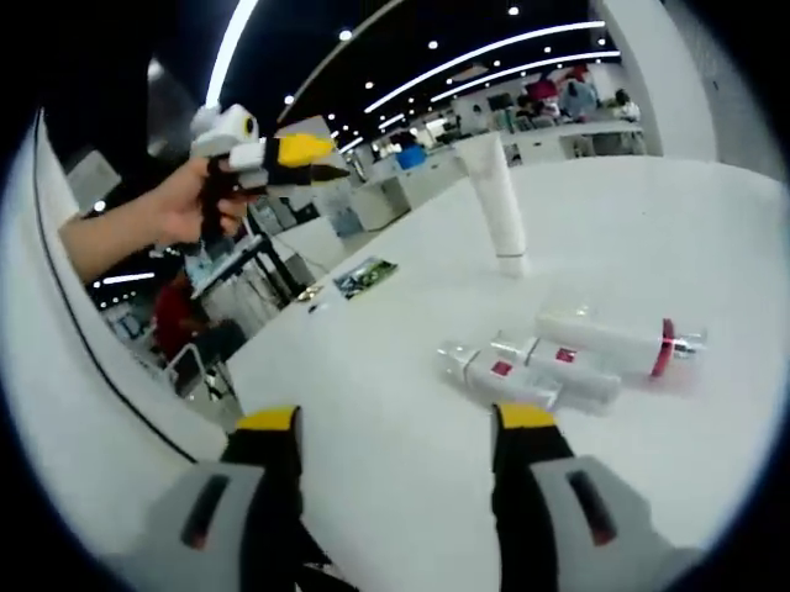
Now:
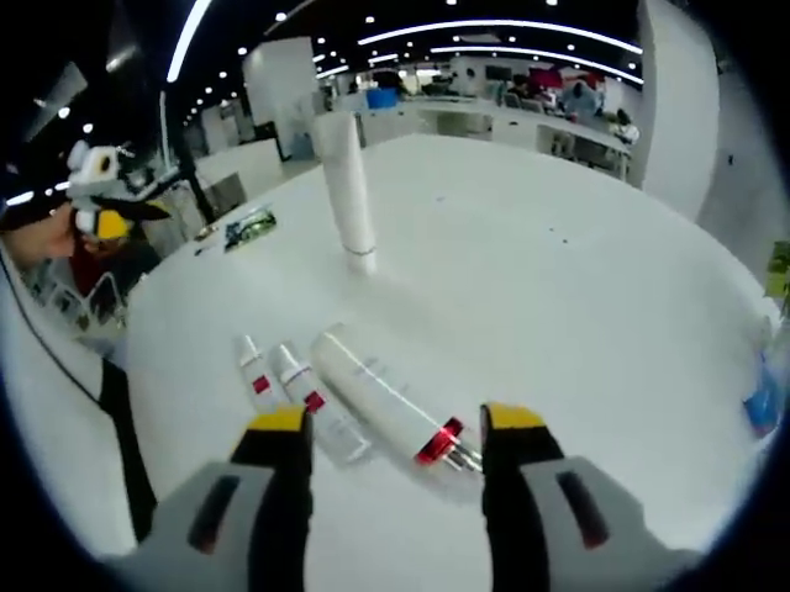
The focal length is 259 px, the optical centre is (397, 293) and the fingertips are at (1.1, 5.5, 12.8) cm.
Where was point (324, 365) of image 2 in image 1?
[555, 328]
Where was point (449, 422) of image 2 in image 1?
[664, 323]
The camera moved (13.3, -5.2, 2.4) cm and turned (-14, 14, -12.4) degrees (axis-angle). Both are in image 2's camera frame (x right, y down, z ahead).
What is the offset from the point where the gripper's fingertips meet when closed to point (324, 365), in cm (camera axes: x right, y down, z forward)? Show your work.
Match in image 1: (555, 328)
Lens distortion: too large to triangulate
Estimated depth: about 18.5 cm
Right of the camera: about -5.5 cm
Down from the camera: about 5.5 cm
From the fingertips = (right, down, depth) - fingertips = (-5.5, 5.5, 18.5) - (1.1, 5.5, 12.8) = (-6.6, 0.0, 5.7) cm
Would closing now pinch that exact spot? no
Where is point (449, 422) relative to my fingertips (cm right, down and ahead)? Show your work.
Match in image 1: (664, 323)
Lens distortion: too large to triangulate
Estimated depth: about 14.4 cm
Right of the camera: about 3.3 cm
Down from the camera: about 8.0 cm
From the fingertips = (right, down, depth) - fingertips = (3.3, 8.0, 14.4) - (1.1, 5.5, 12.8) = (2.2, 2.5, 1.6) cm
Would closing now pinch that exact spot? no
